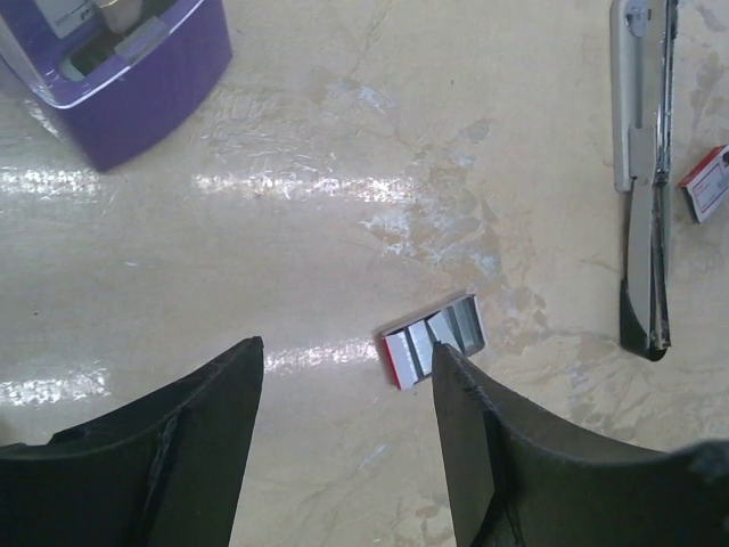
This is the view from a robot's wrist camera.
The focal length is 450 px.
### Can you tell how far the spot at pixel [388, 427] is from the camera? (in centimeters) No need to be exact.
29 cm

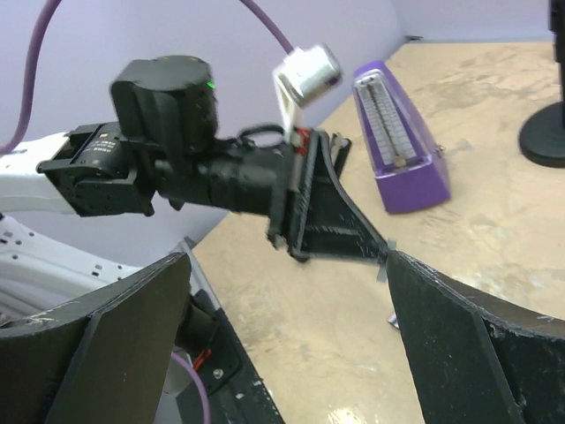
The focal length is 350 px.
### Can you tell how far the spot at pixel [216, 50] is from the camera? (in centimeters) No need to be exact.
68 cm

